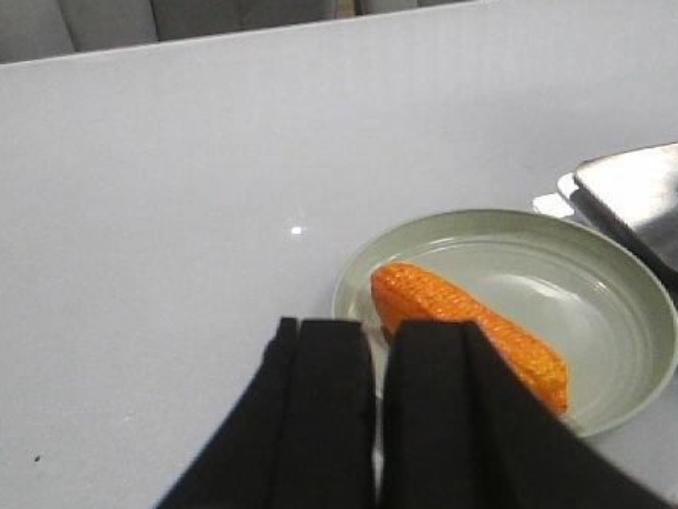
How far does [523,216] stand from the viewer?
508 mm

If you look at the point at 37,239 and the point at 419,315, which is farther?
the point at 37,239

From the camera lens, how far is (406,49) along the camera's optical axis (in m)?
0.826

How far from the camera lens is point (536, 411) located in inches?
3.43

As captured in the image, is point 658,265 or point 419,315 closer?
point 419,315

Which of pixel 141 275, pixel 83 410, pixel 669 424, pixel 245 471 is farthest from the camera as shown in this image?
pixel 141 275

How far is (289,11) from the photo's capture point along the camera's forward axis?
3.630 ft

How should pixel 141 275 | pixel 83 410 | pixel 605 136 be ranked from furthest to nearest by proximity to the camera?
pixel 605 136 > pixel 141 275 > pixel 83 410

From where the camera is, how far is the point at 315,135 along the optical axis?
676 mm

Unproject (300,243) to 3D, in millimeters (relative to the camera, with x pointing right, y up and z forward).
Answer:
(-28, 8, 543)

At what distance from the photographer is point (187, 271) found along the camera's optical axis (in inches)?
20.80

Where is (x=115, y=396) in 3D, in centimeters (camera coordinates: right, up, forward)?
(-12.6, -7.9, 44.1)

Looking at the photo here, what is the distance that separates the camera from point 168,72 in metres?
0.805

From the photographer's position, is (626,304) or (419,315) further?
(626,304)

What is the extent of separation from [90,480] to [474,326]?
335 millimetres

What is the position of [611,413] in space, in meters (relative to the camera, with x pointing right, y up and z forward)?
(0.140, -0.081, 0.386)

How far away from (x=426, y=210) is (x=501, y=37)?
36.3cm

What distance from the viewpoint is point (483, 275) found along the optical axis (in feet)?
1.610

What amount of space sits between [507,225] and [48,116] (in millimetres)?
465

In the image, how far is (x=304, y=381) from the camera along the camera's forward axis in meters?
0.097

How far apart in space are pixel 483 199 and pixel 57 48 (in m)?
0.749

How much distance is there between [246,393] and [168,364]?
0.376 meters

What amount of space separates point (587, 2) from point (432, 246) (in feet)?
1.860
